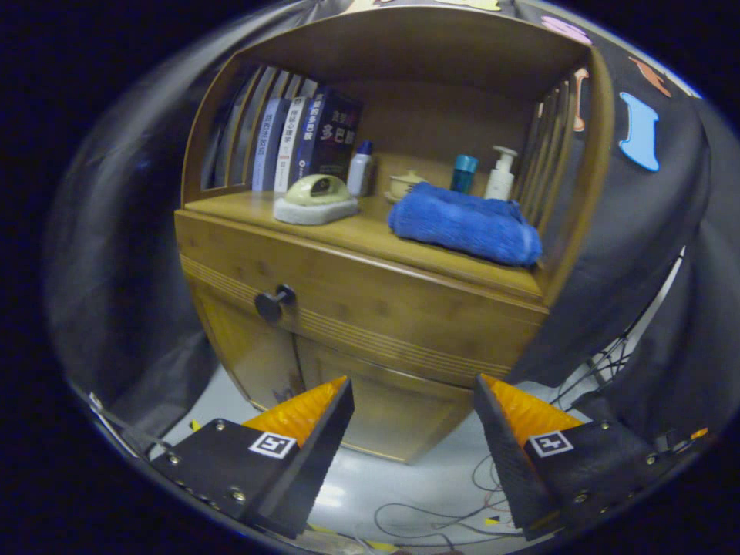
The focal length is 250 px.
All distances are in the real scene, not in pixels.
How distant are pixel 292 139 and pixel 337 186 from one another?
23.2 cm

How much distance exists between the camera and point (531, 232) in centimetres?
23.3

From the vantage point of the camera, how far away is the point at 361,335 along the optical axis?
28.6 cm

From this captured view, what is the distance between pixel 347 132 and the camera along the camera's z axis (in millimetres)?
480

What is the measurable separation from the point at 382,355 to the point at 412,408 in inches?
5.83

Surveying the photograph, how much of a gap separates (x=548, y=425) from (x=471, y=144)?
0.576 m

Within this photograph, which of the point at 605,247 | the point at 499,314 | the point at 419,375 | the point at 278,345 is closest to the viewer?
the point at 499,314

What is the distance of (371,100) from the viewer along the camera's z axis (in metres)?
0.466

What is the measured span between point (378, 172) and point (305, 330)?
44.2 centimetres

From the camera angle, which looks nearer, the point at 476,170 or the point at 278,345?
the point at 278,345

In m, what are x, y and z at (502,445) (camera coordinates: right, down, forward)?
(0.048, 0.077, 0.067)

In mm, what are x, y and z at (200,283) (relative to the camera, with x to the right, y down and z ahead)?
(-307, 7, 378)

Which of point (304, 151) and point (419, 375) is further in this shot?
point (304, 151)

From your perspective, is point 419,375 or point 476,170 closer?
point 419,375

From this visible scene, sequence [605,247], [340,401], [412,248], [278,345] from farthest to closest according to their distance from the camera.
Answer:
[605,247] → [278,345] → [412,248] → [340,401]

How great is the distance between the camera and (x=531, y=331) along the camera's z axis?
209 mm

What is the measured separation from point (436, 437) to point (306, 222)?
1.589ft

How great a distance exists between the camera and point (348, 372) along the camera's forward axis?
1.123 ft

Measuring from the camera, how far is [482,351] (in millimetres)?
239

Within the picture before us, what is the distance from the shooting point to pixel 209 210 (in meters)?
0.329

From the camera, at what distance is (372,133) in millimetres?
510

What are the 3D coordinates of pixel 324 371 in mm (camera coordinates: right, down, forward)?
(-77, 167, 368)

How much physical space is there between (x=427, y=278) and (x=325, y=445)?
178mm
